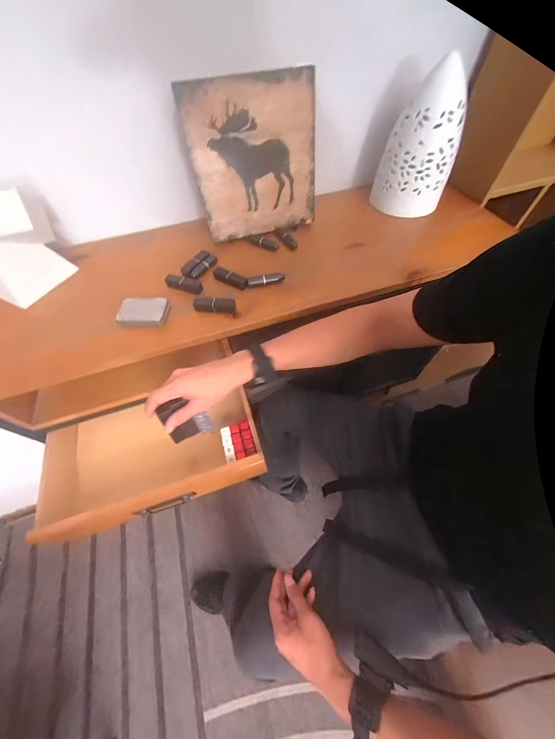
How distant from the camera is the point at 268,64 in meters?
0.68

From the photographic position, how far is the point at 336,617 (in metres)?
0.42

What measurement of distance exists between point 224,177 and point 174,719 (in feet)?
4.90

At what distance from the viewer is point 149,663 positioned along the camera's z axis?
889mm

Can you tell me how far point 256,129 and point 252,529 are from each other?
4.035ft

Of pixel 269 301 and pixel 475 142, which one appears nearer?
pixel 269 301

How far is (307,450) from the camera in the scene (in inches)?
29.94

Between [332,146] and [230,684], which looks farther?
[230,684]

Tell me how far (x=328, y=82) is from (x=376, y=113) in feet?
0.90

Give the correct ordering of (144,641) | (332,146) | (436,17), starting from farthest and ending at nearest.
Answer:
(144,641), (332,146), (436,17)

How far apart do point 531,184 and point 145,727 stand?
6.478 ft

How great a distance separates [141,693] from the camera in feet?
2.76

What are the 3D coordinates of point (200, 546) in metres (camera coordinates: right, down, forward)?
(-0.295, 0.676, 0.991)

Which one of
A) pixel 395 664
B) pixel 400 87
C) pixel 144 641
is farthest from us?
pixel 144 641

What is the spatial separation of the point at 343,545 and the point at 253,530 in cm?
67.8

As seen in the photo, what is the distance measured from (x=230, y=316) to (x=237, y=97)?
0.38 metres

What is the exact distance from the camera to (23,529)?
3.534 feet

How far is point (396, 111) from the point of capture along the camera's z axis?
0.66m

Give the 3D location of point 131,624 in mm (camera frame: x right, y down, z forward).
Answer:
(-513, 898, 913)

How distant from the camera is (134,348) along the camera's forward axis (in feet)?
1.53

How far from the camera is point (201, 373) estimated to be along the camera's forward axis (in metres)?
0.40

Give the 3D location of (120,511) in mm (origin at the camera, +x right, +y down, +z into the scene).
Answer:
(-314, 284, 520)
